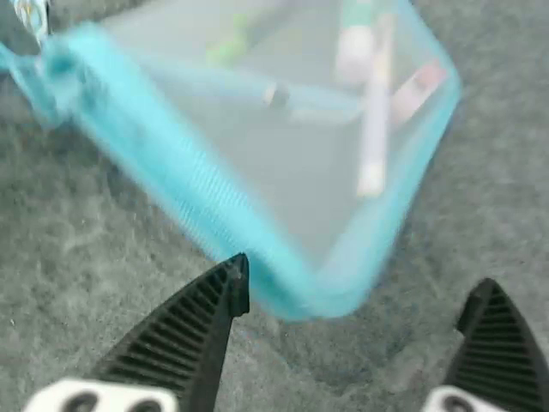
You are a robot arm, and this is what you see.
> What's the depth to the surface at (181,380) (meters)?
From the viewpoint of this photo, the surface at (181,380) is 0.080 meters away.
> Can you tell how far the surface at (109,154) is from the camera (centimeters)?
Seen from the camera, the surface at (109,154) lies at a depth of 21.0 centimeters.
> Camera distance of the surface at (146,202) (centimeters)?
The camera sees the surface at (146,202) at a depth of 21.1 centimeters.
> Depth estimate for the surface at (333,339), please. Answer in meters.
The camera sees the surface at (333,339) at a depth of 0.221 meters.
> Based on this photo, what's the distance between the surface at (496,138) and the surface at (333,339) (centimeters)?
As the crow flies, the surface at (496,138) to the surface at (333,339) is 17.2 centimeters.
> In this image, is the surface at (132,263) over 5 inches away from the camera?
Yes
